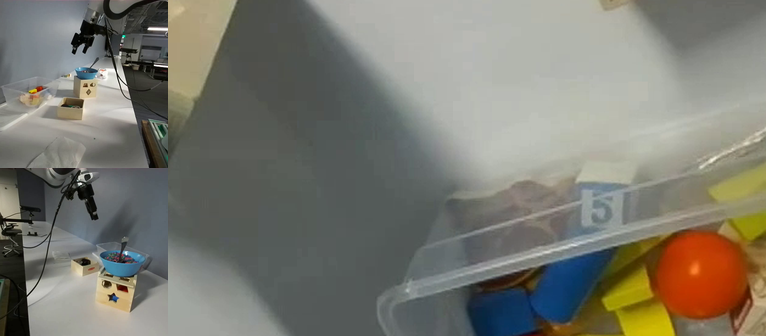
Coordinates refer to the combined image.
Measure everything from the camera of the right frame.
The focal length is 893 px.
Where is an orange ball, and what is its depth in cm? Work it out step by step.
Location: (701, 275)
Endpoints: (650, 275), (749, 275)
Span in pixels = 749 - 650 = 99 px
Actual span ≈ 5.3 cm
Distance = focal length × actual span / span in pixels = 893 × 5.3 / 99 = 47.8 cm
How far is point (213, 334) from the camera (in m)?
0.636
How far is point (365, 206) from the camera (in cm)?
54.6
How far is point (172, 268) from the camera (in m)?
0.592
